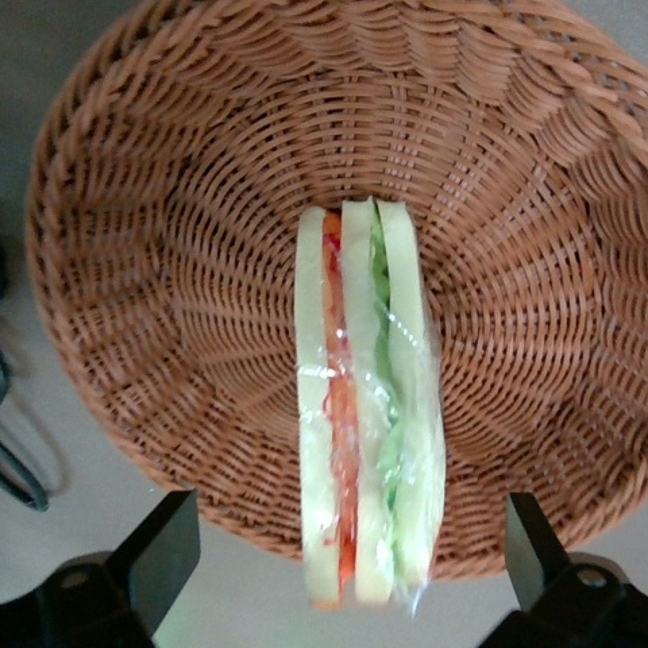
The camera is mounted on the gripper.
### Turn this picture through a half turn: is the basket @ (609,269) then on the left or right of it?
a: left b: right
a

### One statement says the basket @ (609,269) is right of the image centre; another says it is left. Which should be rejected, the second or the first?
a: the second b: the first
a

